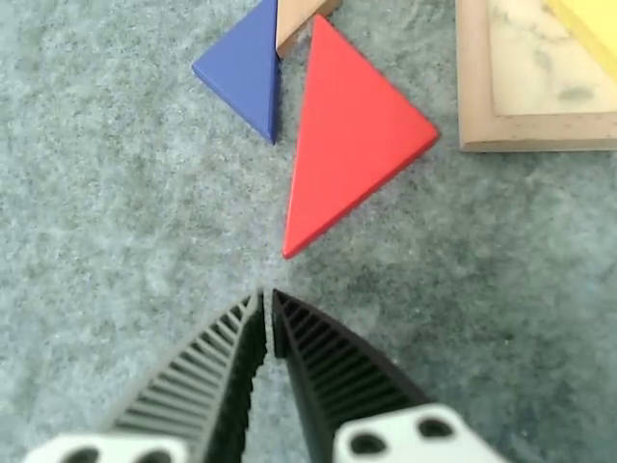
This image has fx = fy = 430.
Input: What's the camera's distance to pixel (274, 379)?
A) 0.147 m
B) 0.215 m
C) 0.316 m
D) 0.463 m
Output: A
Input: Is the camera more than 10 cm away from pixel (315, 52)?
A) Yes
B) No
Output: A
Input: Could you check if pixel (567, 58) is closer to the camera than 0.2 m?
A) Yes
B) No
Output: A
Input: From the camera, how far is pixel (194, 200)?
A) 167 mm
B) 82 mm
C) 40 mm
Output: A
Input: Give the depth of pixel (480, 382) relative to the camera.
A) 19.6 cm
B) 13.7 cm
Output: B
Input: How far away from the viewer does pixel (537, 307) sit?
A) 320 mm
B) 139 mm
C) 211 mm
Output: B
